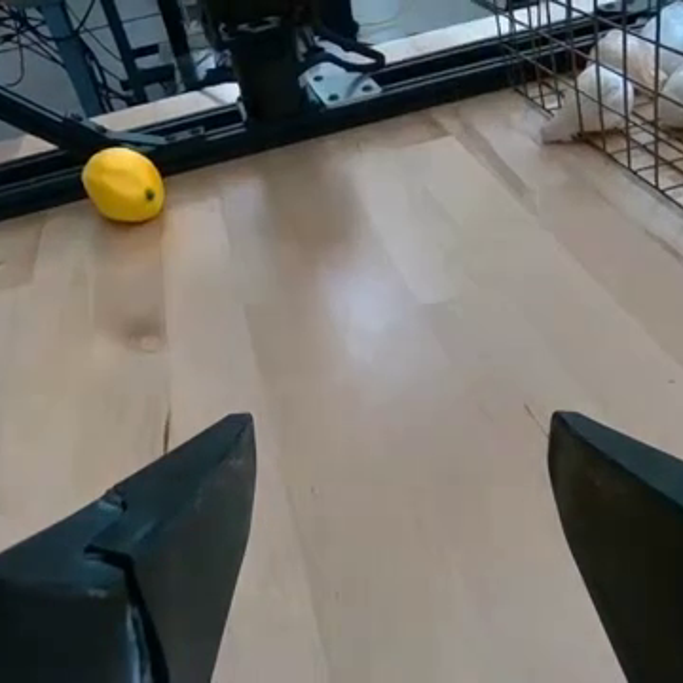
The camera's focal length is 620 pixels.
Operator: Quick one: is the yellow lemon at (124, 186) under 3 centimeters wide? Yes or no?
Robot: no
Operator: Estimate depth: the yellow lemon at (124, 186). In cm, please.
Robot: From the lens, the yellow lemon at (124, 186) is about 44.3 centimeters away.
